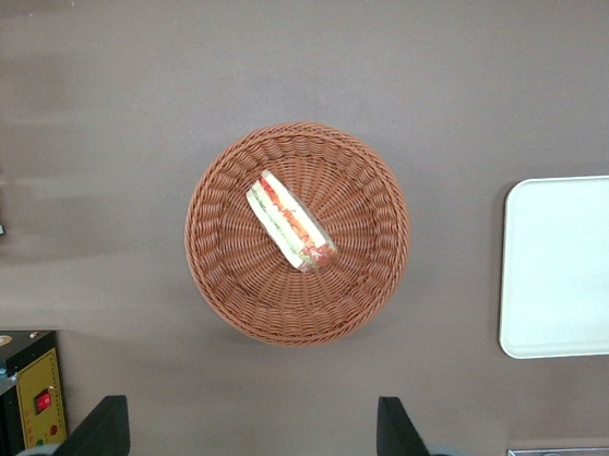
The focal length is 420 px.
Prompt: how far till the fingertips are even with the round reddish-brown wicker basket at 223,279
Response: 17.0 in.

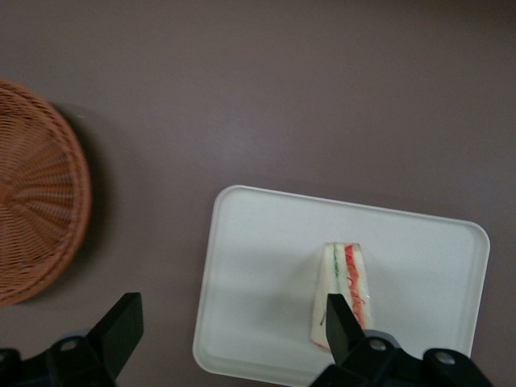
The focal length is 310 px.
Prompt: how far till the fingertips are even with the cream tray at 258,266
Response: 10.2 in.

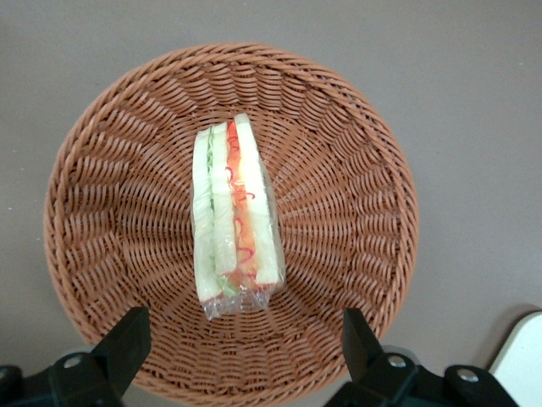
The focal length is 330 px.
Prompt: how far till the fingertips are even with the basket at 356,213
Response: 5.6 in.

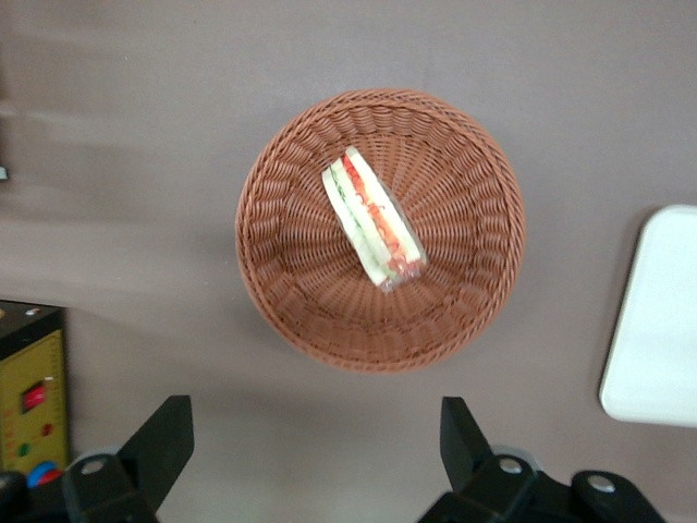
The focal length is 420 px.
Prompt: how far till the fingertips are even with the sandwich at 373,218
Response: 9.1 in.

